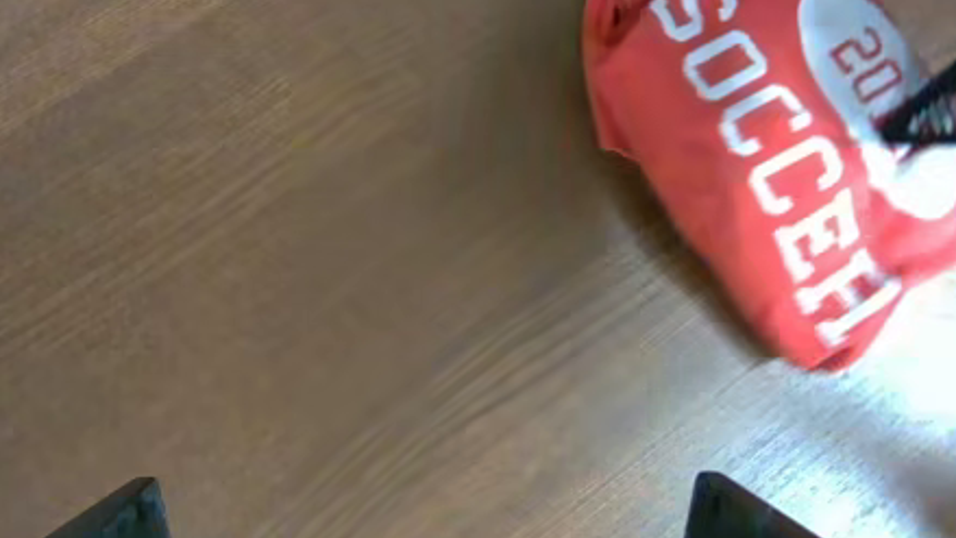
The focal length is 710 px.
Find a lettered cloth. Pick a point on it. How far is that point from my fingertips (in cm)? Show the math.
Where the fingertips would meet: pixel (426, 513), depth ≈ 9.5 cm
Lettered cloth: pixel (752, 62), depth ≈ 37.3 cm
Forward = object depth - fingertip depth = 37.3 - 9.5 = 27.8 cm
Right of the fingertips ≈ 17.0 cm
Down from the fingertips ≈ -14.0 cm
Distance = √(forward² + right² + down²) = √(27.8² + 17.0² + (-14.0)²) = 35.5 cm
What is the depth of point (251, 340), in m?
0.37
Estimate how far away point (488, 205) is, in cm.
39.8
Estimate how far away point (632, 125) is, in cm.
38.8
